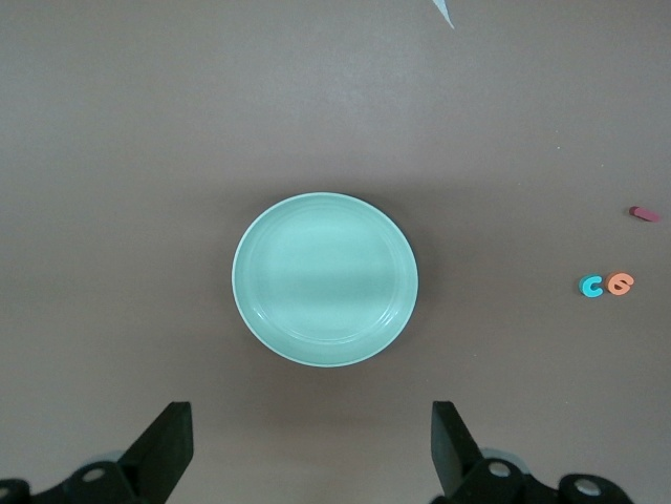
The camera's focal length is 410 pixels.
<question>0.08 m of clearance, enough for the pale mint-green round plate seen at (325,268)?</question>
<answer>No</answer>
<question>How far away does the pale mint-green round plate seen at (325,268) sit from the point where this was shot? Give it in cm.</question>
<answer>44.9</answer>
